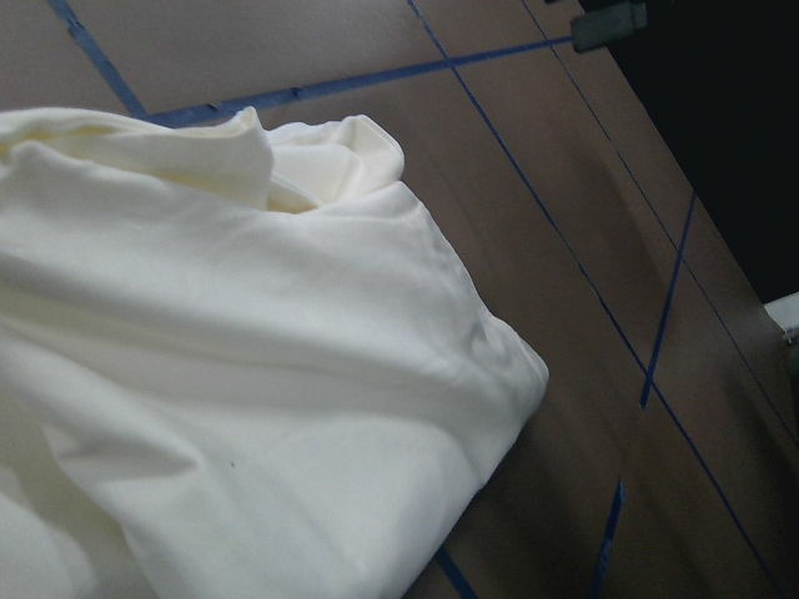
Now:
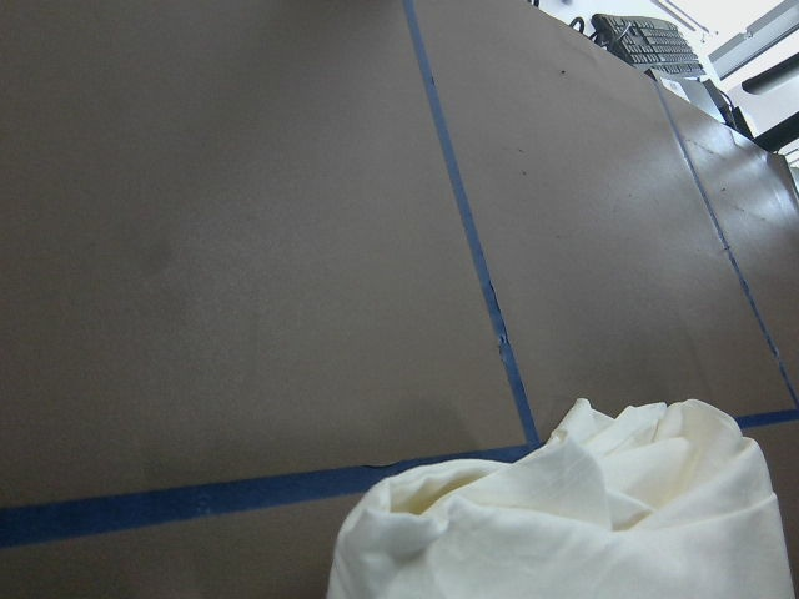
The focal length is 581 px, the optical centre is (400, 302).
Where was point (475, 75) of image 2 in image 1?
out of view
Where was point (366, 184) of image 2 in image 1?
out of view
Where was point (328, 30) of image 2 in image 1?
out of view
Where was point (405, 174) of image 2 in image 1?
out of view
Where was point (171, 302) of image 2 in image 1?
out of view
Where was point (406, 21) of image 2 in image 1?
out of view
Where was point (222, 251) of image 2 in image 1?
out of view
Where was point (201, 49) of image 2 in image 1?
out of view
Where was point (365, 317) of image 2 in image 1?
out of view
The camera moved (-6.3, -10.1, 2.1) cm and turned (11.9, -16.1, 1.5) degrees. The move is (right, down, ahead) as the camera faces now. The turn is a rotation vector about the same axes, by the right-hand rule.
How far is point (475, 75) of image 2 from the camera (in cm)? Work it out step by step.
Same point in image 1: out of view, so can't triangulate
Depth ≈ 41.1 cm
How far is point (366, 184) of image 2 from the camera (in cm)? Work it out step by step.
Same point in image 1: out of view, so can't triangulate
Depth ≈ 29.3 cm
